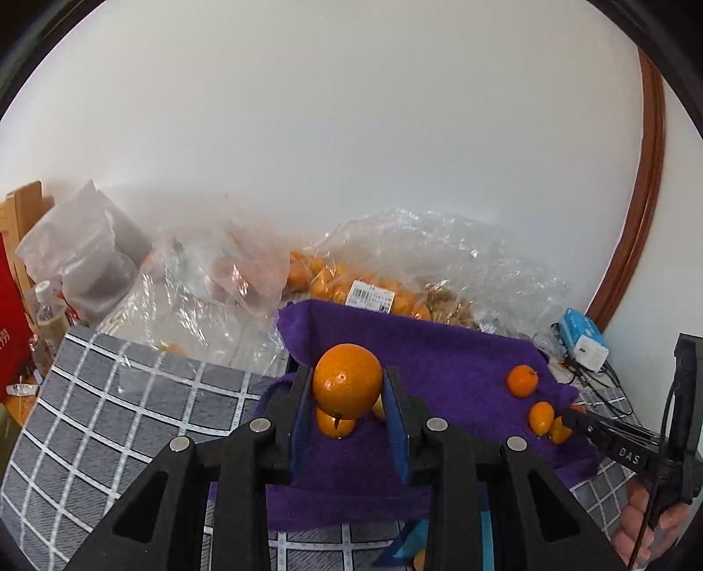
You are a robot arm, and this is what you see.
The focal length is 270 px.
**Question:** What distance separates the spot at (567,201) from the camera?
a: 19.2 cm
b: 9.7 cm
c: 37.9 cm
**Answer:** c

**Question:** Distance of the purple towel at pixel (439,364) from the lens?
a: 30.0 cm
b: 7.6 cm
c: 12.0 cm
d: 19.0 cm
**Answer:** a

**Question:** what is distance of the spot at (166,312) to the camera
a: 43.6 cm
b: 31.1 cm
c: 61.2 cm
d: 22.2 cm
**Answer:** d

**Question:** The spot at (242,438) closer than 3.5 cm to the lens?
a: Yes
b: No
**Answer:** b

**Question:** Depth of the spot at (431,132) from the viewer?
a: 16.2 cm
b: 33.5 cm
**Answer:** b

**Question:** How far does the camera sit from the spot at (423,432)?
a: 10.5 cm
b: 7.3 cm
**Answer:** b

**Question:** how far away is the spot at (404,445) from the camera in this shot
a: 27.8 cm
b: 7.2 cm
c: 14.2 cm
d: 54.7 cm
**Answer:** b

